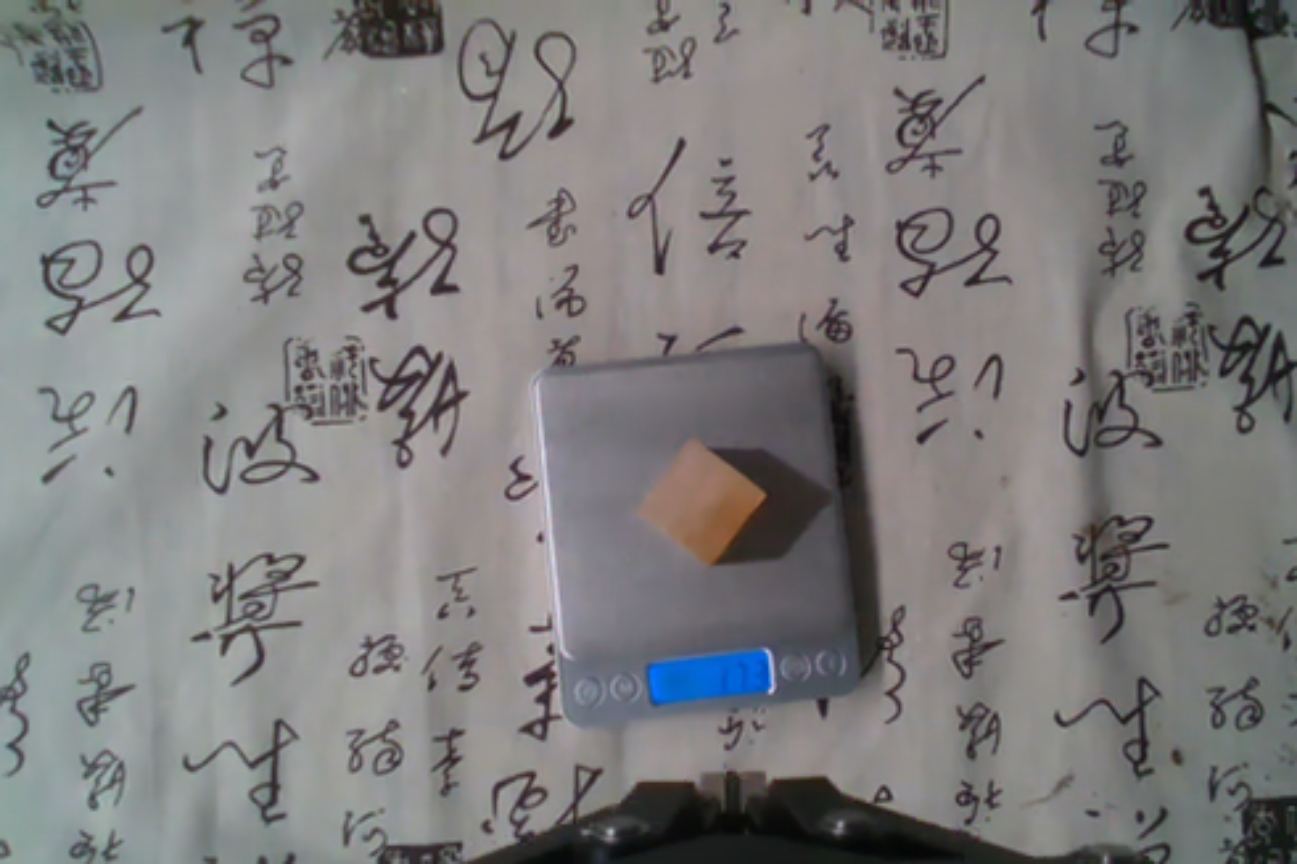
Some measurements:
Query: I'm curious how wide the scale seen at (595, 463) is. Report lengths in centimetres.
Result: 10.6 cm wide.
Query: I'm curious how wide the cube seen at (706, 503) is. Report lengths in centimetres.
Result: 3.2 cm wide.
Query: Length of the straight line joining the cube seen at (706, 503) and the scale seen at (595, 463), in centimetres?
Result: Straight line: 5.3 cm.
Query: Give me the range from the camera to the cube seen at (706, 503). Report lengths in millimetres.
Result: The camera is 382 mm from the cube seen at (706, 503).
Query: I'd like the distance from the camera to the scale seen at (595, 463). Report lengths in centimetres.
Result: The scale seen at (595, 463) sits about 41.4 cm away.
